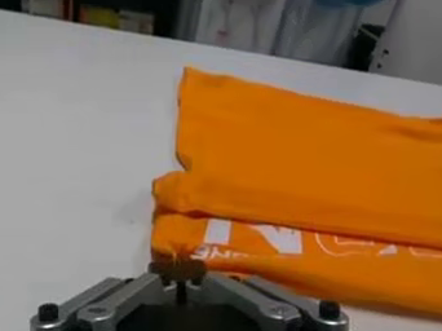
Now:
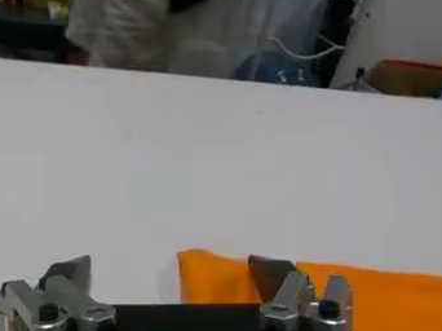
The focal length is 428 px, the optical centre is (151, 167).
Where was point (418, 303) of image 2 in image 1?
[330, 150]
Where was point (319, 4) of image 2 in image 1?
[344, 41]
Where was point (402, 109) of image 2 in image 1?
[367, 79]
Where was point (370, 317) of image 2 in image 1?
[295, 149]
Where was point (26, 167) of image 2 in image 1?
[90, 70]
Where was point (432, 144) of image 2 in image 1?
[381, 97]
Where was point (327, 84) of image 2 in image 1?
hidden
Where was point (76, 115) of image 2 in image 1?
[123, 54]
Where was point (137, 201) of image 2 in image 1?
[158, 91]
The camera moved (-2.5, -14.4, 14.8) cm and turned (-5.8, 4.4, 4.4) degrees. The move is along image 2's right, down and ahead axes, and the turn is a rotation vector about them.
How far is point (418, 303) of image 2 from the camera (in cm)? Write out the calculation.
Match in image 1: (330, 150)
Lens distortion: small
With the camera's turn undone = (330, 150) rotated by (5.8, -4.4, -4.4) degrees = (291, 95)
Parallax in y = 95 − 303 = -208 px
Pixels from centre = 95 − 167 = -72 px
Depth = (focal length × move down − pixels from centre × move ahead) ÷ parallax = (428 × (-14.4) − (-72) × 14.8) ÷ (-208) = (-6163.2 − (-1065.6)) ÷ (-208) = -5097.6 ÷ (-208) = 24.5 cm
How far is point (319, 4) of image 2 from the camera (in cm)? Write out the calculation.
Match in image 1: (344, 41)
Lens distortion: small
With the camera's turn undone = (344, 41) rotated by (5.8, -4.4, -4.4) degrees = (300, -16)
Parallax in y = -16 − 4 = -20 px
Pixels from centre = -16 − 167 = -183 px
Depth = (focal length × move down − pixels from centre × move ahead) ÷ parallax = (428 × (-14.4) − (-183) × 14.8) ÷ (-20) = (-6163.2 − (-2708.4)) ÷ (-20) = -3454.8 ÷ (-20) = 172.7 cm
